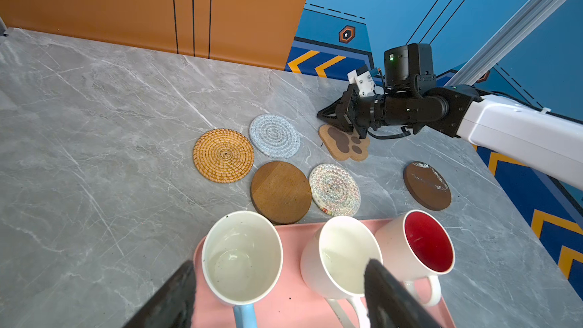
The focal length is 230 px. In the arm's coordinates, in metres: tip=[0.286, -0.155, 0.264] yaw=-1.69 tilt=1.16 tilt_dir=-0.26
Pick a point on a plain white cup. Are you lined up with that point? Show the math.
Plain white cup: at (342, 247)
Spot straight below the gripper: (219, 318)
Gap right in the picture ≈ 0.152 m
Gap up in the picture ≈ 0.075 m
Picture right, in the arm's axes = (cos(yaw), sin(yaw)) = (cos(-1.69), sin(-1.69)) = (-0.119, -0.993)
Picture up, in the arm's axes = (-sin(yaw), cos(yaw)) = (0.993, -0.119)
Move = gap right · picture right + gap up · picture up = 0.152 · (-0.119, -0.993) + 0.075 · (0.993, -0.119) = (0.056, -0.160) m
New position = tip + move = (0.286, -0.155) + (0.056, -0.160) = (0.342, -0.315) m
Distance to move = √(0.056² + (-0.160)²) = 0.170 m
Lined up (within 0.02 m)? 0.170 ≥ 0.02, so no
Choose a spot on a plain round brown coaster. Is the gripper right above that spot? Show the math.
Plain round brown coaster: at (281, 192)
Spot straight below the gripper: (219, 318)
Gap right in the picture ≈ 0.077 m
Gap up in the picture ≈ 0.164 m
Picture right, in the arm's axes = (cos(yaw), sin(yaw)) = (cos(-1.69), sin(-1.69)) = (-0.119, -0.993)
Picture up, in the arm's axes = (-sin(yaw), cos(yaw)) = (0.993, -0.119)
Move = gap right · picture right + gap up · picture up = 0.077 · (-0.119, -0.993) + 0.164 · (0.993, -0.119) = (0.154, -0.096) m
New position = tip + move = (0.286, -0.155) + (0.154, -0.096) = (0.440, -0.251) m
Distance to move = √(0.154² + (-0.096)²) = 0.181 m
Lined up (within 0.02 m)? 0.181 ≥ 0.02, so no
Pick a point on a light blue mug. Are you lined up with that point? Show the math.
Light blue mug: at (243, 247)
Spot straight below the gripper: (219, 318)
Gap right in the picture ≈ 0.017 m
Gap up in the picture ≈ 0.073 m
Picture right, in the arm's axes = (cos(yaw), sin(yaw)) = (cos(-1.69), sin(-1.69)) = (-0.119, -0.993)
Picture up, in the arm's axes = (-sin(yaw), cos(yaw)) = (0.993, -0.119)
Move = gap right · picture right + gap up · picture up = 0.017 · (-0.119, -0.993) + 0.073 · (0.993, -0.119) = (0.070, -0.026) m
New position = tip + move = (0.286, -0.155) + (0.070, -0.026) = (0.356, -0.181) m
Distance to move = √(0.070² + (-0.026)²) = 0.075 m
Lined up (within 0.02 m)? 0.075 ≥ 0.02, so no
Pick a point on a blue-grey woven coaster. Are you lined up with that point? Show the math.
Blue-grey woven coaster: at (274, 137)
Spot straight below the gripper: (219, 318)
Gap right in the picture ≈ 0.066 m
Gap up in the picture ≈ 0.281 m
Picture right, in the arm's axes = (cos(yaw), sin(yaw)) = (cos(-1.69), sin(-1.69)) = (-0.119, -0.993)
Picture up, in the arm's axes = (-sin(yaw), cos(yaw)) = (0.993, -0.119)
Move = gap right · picture right + gap up · picture up = 0.066 · (-0.119, -0.993) + 0.281 · (0.993, -0.119) = (0.271, -0.099) m
New position = tip + move = (0.286, -0.155) + (0.271, -0.099) = (0.557, -0.254) m
Distance to move = √(0.271² + (-0.099)²) = 0.289 m
Lined up (within 0.02 m)? 0.289 ≥ 0.02, so no
